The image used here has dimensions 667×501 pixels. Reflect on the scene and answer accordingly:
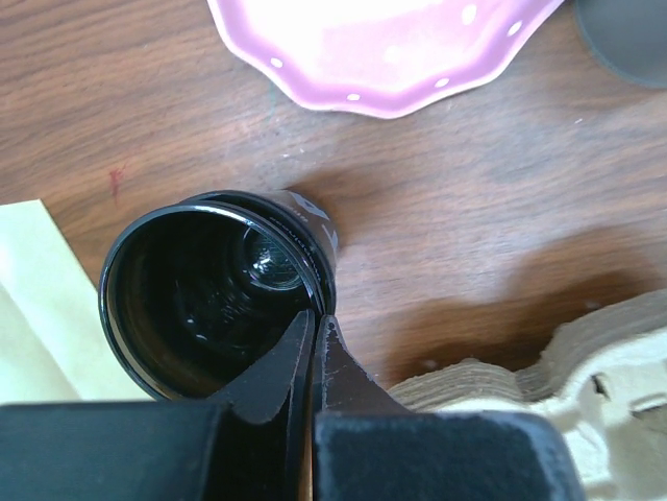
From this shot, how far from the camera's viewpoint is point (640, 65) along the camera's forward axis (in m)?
0.199

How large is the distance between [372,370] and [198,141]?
0.635 ft

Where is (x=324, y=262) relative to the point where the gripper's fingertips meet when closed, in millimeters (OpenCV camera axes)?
(2, -21, 8)

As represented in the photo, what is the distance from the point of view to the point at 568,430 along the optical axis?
0.199 metres

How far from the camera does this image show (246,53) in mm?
216

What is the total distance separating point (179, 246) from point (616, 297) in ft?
0.823

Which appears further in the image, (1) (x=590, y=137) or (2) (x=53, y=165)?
(2) (x=53, y=165)

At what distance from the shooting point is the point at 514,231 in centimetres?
24.4

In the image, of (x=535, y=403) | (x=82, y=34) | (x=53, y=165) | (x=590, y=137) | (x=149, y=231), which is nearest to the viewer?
(x=149, y=231)

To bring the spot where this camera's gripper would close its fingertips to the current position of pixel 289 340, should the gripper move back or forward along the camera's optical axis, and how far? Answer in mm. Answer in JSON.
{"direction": "back", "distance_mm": 37}

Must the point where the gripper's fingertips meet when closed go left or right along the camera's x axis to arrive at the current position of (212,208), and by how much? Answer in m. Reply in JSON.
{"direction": "left", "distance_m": 0.036}

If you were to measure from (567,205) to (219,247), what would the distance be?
0.197 m

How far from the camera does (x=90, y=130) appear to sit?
0.880 ft

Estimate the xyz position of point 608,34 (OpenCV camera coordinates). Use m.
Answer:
(0.130, -0.106, 0.196)

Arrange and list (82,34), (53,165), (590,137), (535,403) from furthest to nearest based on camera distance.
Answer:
(53,165) → (82,34) → (590,137) → (535,403)

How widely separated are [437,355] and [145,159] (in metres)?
0.236

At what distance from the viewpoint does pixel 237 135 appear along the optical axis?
254 millimetres

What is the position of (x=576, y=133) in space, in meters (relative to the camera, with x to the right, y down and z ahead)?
(0.131, -0.067, 0.223)

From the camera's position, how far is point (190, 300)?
183mm

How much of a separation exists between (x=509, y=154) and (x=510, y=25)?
0.066 metres

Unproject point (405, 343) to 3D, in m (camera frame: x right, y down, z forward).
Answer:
(0.045, 0.061, 0.278)

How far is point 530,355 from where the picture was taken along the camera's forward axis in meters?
0.266

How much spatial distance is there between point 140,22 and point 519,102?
228mm

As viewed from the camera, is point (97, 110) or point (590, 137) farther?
point (97, 110)

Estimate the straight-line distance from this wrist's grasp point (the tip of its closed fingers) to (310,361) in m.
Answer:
0.050

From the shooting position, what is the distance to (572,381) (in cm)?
19.0

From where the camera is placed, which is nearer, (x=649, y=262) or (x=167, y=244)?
(x=167, y=244)
